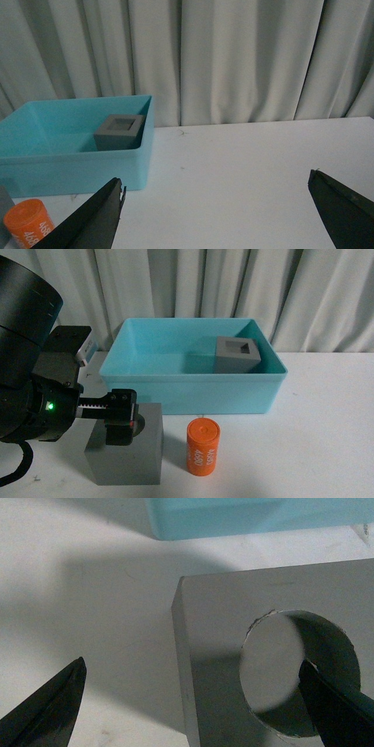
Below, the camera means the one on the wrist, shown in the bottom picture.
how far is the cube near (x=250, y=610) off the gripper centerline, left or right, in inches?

Right 1.1 inches.

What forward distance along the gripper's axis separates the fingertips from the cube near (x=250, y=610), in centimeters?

1.7 centimeters.

